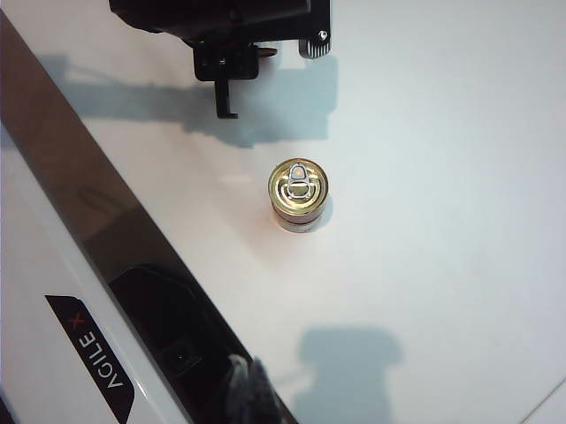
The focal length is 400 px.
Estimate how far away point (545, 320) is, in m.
0.40
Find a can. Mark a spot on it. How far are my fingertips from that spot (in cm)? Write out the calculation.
Where the fingertips would meet: pixel (250, 367), depth ≈ 9.6 cm
Can: pixel (297, 185), depth ≈ 35.9 cm
Forward = object depth − fingertip depth = 35.9 − 9.6 = 26.3 cm
Right of the fingertips ≈ 1.7 cm
Down from the fingertips ≈ -5.9 cm
Distance = √(forward² + right² + down²) = √(26.3² + 1.7² + (-5.9)²) = 27.0 cm
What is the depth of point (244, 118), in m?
0.45
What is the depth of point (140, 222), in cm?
42.3
